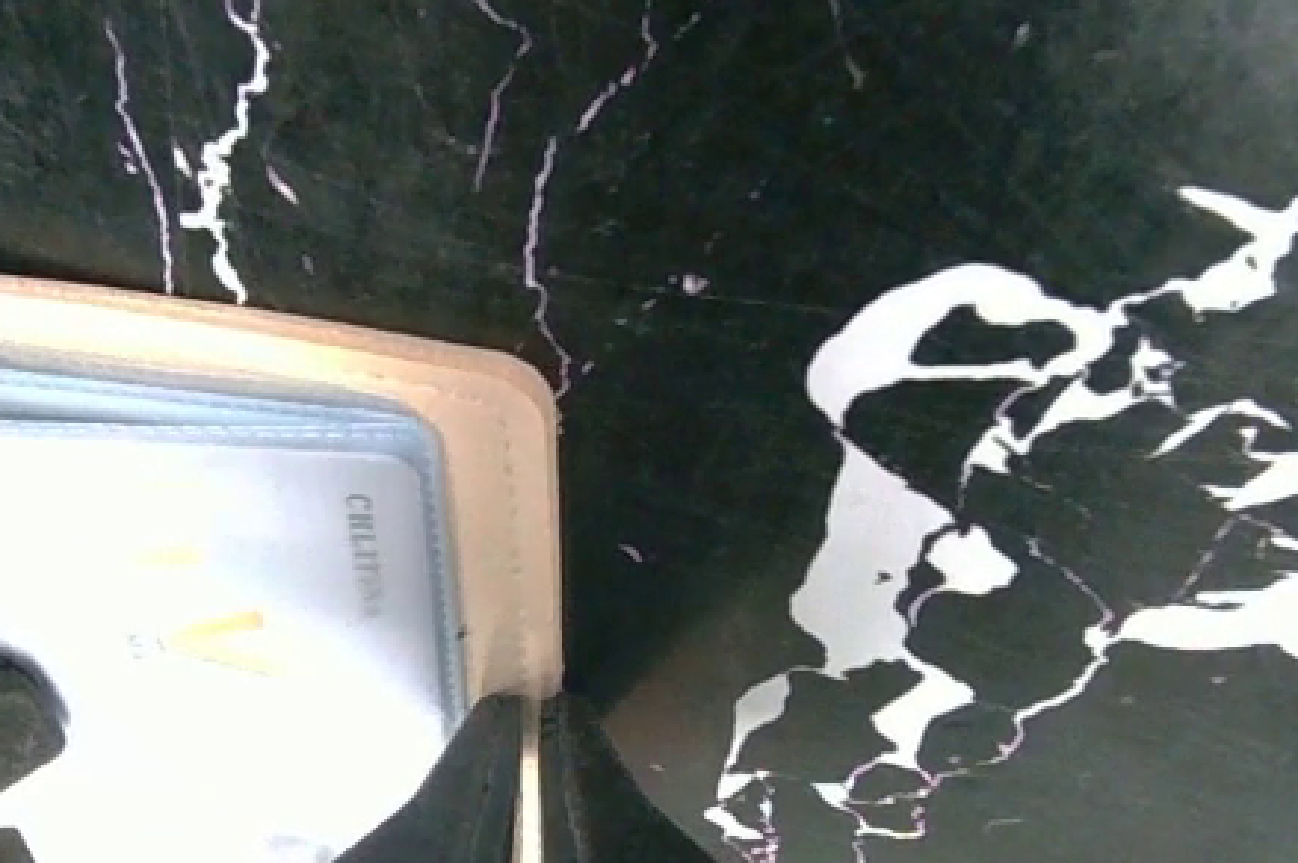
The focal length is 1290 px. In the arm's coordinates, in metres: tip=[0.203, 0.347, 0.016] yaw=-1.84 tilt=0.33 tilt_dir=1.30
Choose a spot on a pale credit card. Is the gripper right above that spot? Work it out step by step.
Pale credit card: pixel (205, 577)
Where the gripper would land: (530, 704)
Offset right in the picture ≈ -0.031 m
Offset up in the picture ≈ 0.023 m
Picture right, in the arm's axes = (cos(yaw), sin(yaw)) = (cos(-1.84), sin(-1.84)) = (-0.266, -0.964)
Picture up, in the arm's axes = (-sin(yaw), cos(yaw)) = (0.964, -0.266)
Move = offset right * picture right + offset up * picture up = -0.031 * (-0.266, -0.964) + 0.023 * (0.964, -0.266) = (0.030, 0.024) m
New position = tip + move = (0.203, 0.347) + (0.030, 0.024) = (0.233, 0.371) m
Distance to move = sqrt(0.030^2 + 0.024^2) = 0.038 m
Lined up (within 0.02 m)? 0.038 >= 0.02, so no
